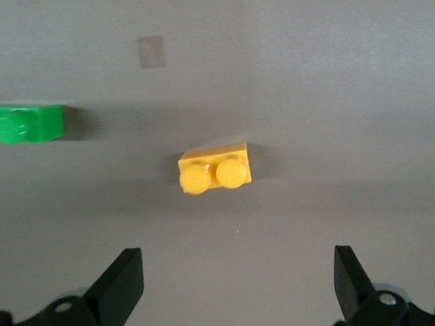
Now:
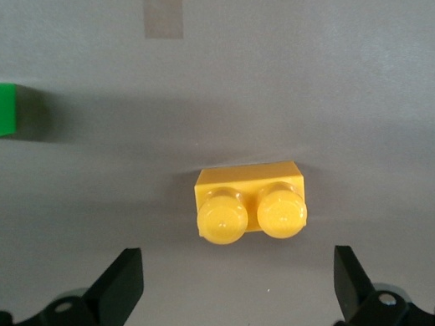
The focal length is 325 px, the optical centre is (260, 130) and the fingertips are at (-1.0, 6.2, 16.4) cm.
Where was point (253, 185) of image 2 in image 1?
[214, 157]
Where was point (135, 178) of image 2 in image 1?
[141, 160]
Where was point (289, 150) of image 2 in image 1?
[243, 134]
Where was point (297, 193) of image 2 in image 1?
[242, 160]
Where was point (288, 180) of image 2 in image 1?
[237, 153]
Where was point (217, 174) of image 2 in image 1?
[194, 153]
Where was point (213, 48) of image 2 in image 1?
[186, 72]
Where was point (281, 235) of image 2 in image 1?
[232, 185]
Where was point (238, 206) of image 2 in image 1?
[205, 170]
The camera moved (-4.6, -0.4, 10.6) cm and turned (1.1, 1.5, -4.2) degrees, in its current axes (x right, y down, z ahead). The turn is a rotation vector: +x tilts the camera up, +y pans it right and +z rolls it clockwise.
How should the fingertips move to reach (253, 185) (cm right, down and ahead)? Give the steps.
In image 1: (214, 157)
Lens distortion: small
Corrected for the turn = (214, 157) rotated by (-1.1, -1.5, 4.2) degrees = (203, 160)
Shift in x = 203 - 253 = -50 px
Pixels from centre = 203 - 260 = -57 px
Depth = (focal length × move right - pixels from centre × move ahead) / shift = (325 × (-4.6) - (-57) × 10.6) / (-50) = (-1495 - (-604.2)) / (-50) = -890.8 / (-50) = 17.8 cm
Right of the camera = (x - centre x) × depth / focal length = (253 - 260) × 17.8 / 325 = -0.4 cm
Down from the camera = (y - centre y) × depth / focal length = (185 - 130) × 17.8 / 325 = 3.0 cm
From the fingertips = (right, down, depth) - fingertips = (-0.4, 3.0, 17.8) - (-1.0, 6.2, 16.4) = (0.6, -3.2, 1.4) cm
Is that point where the fingertips would close? no
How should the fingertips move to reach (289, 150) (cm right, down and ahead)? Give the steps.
In image 1: (243, 134)
Lens distortion: small
Corrected for the turn = (243, 134) rotated by (-1.1, -1.5, 4.2) degrees = (234, 139)
Shift in x = 234 - 289 = -55 px
Pixels from centre = 234 - 260 = -26 px
Depth = (focal length × move right - pixels from centre × move ahead) / shift = (325 × (-4.6) - (-26) × 10.6) / (-55) = (-1495 - (-275.6)) / (-55) = -1219.4 / (-55) = 22.2 cm
Right of the camera = (x - centre x) × depth / focal length = (289 - 260) × 22.2 / 325 = 2.0 cm
Down from the camera = (y - centre y) × depth / focal length = (150 - 130) × 22.2 / 325 = 1.4 cm
From the fingertips = (right, down, depth) - fingertips = (2.0, 1.4, 22.2) - (-1.0, 6.2, 16.4) = (3.0, -4.8, 5.8) cm
Is that point where the fingertips would close? no
